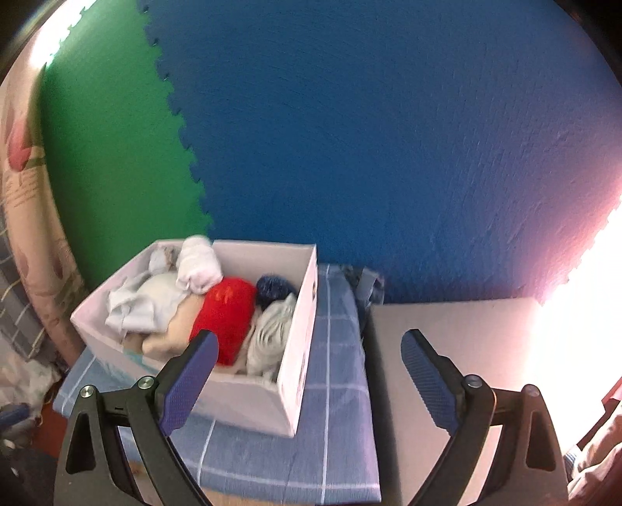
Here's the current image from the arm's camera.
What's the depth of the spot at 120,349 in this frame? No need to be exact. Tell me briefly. Roughly 177 mm from the viewpoint.
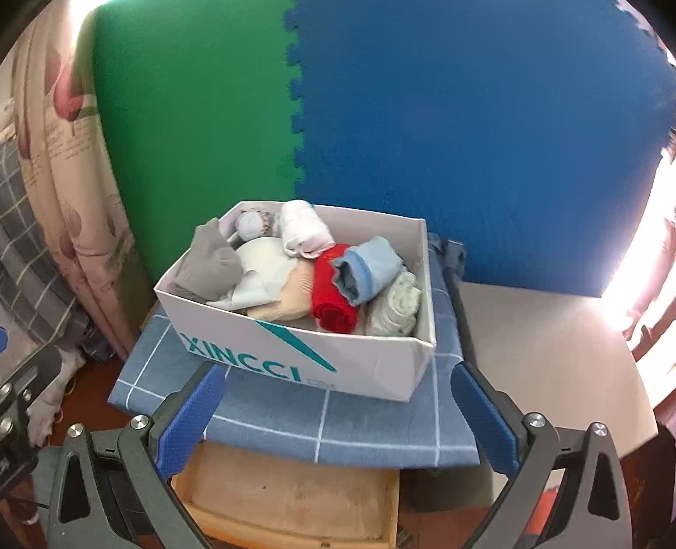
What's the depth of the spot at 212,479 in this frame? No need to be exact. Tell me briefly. Roughly 298 mm from the viewpoint.
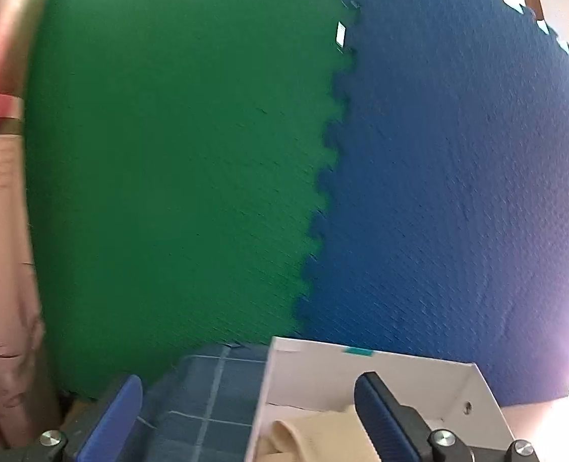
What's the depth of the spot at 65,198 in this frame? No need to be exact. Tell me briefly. Roughly 447 mm from the viewpoint.
